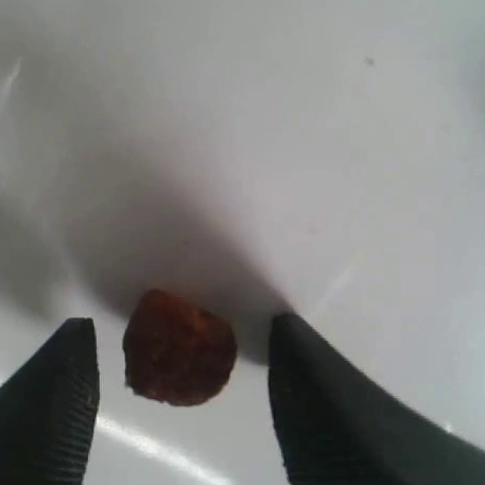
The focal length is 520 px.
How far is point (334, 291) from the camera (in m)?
0.12
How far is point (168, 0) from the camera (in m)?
0.10
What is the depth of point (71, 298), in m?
0.13
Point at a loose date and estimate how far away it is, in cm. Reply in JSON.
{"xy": [180, 347], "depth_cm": 10.7}
